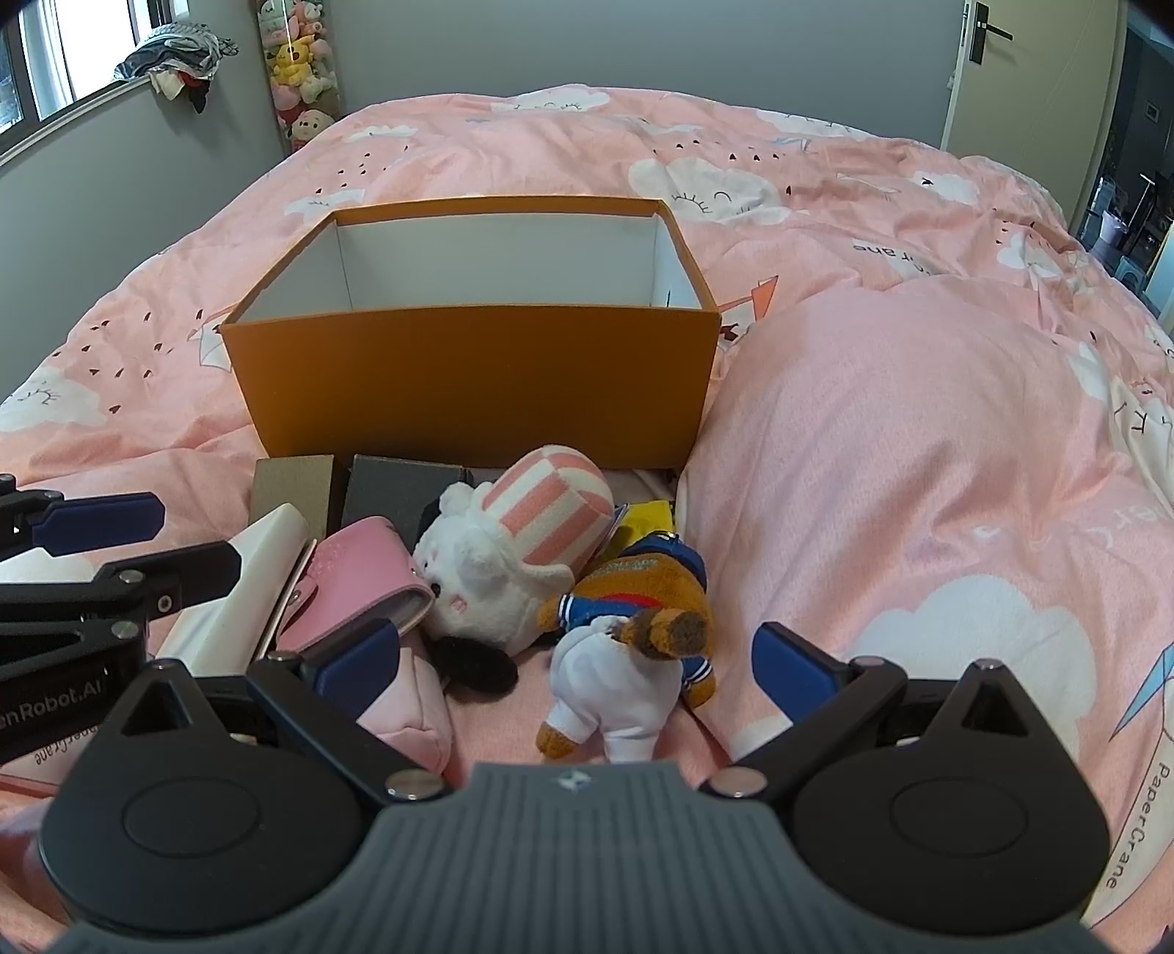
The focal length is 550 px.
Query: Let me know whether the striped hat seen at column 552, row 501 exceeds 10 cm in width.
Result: nope
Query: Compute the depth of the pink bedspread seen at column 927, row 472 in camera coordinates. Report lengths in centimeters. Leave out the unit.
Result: 21
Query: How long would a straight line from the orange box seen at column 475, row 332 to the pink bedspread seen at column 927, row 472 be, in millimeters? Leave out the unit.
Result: 241
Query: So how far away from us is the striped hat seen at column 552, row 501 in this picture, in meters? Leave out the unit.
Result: 0.24
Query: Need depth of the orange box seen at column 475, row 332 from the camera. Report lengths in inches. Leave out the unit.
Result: 11
